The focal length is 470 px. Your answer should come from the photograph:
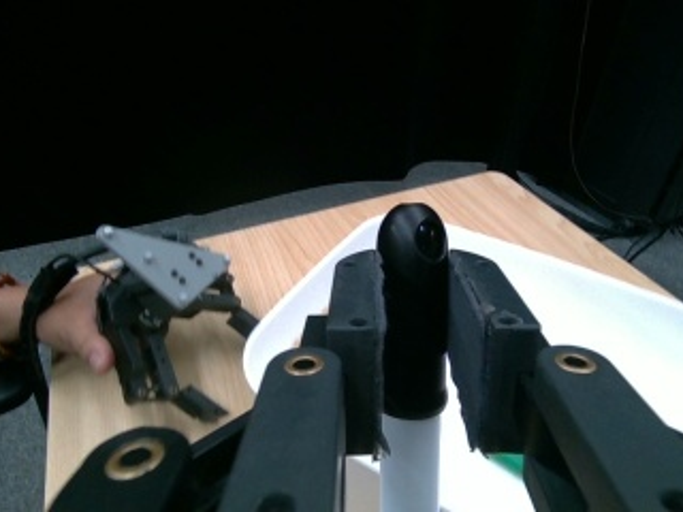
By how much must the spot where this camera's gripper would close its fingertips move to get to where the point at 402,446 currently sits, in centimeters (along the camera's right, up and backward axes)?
(-0.1, -4.2, -0.5)

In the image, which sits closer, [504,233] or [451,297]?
[451,297]

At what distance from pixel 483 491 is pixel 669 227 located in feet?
5.89

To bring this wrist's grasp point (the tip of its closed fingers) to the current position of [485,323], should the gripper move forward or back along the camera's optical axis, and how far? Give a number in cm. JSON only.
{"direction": "back", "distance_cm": 3.6}

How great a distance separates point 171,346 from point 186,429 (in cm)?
9.2

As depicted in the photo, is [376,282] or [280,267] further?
[280,267]

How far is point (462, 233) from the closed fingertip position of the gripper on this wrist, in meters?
0.23

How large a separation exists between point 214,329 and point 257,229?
16.0 cm

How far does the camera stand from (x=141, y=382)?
34.1 cm

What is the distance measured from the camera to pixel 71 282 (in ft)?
1.29

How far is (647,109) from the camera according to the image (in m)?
1.38

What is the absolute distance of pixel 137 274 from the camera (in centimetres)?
31.2

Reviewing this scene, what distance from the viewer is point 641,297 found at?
27.6 centimetres

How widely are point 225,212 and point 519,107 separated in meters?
1.10

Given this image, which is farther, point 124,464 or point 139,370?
point 139,370

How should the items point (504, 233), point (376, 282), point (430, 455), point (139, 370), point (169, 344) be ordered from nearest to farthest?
point (376, 282)
point (430, 455)
point (139, 370)
point (169, 344)
point (504, 233)

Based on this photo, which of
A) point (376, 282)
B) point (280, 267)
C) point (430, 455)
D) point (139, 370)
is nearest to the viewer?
point (376, 282)

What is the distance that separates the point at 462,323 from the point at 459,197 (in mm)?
573

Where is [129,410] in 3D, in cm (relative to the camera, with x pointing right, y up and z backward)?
(-17.0, -12.5, -38.6)

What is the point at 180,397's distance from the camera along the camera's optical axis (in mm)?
355

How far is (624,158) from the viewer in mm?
1493

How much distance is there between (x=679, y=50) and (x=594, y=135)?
1.100 ft

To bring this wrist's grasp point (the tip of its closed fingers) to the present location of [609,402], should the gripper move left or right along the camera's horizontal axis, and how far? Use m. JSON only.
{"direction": "right", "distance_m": 0.019}

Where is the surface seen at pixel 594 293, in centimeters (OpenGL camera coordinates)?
(16.7, -2.5, -29.4)

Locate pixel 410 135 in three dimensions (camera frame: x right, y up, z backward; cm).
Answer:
(27.3, 47.2, -180.0)

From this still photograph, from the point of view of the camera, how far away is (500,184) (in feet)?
2.18

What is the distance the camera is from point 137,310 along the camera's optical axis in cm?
34.9
